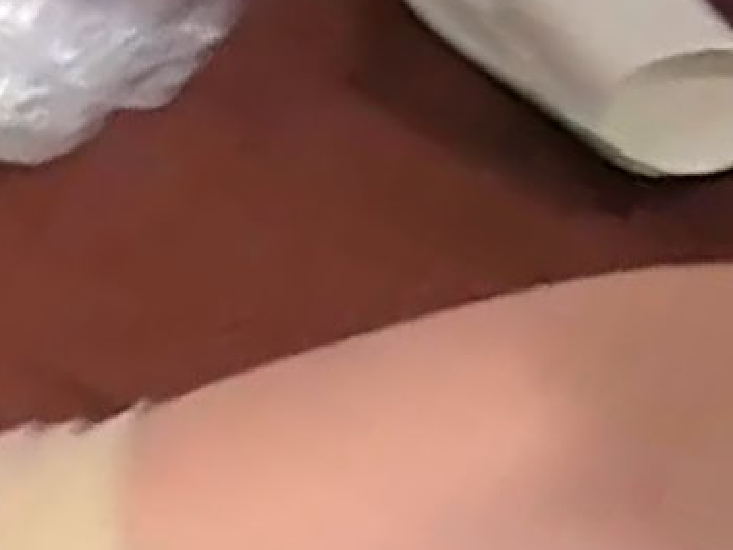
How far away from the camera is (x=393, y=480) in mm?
369

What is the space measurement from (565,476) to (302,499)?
0.062 metres

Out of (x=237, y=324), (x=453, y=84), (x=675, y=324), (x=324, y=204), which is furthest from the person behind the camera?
(x=453, y=84)

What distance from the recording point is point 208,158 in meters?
0.808

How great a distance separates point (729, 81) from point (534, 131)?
0.121 meters

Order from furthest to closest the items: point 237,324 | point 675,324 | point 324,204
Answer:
point 324,204 > point 237,324 > point 675,324

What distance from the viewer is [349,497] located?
37.1 cm

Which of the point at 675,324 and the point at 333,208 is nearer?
the point at 675,324

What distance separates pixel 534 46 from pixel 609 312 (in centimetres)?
48.2

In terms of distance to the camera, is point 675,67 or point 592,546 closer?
point 592,546

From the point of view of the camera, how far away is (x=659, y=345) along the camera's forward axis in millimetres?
351

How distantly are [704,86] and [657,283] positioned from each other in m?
0.474

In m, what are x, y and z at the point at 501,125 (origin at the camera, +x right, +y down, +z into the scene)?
(0.077, -0.085, 0.894)

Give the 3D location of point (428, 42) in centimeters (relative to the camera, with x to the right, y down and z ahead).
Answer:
(3.6, -13.5, 91.5)

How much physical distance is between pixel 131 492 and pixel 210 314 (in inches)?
14.16

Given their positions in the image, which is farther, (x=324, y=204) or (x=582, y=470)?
(x=324, y=204)

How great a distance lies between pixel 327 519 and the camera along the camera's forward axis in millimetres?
372

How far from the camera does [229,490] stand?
37.6 centimetres

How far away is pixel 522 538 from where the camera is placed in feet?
1.197

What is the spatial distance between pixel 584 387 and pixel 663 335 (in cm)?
2.1

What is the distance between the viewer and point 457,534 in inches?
14.47

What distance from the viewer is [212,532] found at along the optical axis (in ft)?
1.235

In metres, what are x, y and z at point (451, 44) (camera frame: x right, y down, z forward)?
(0.049, -0.132, 0.902)
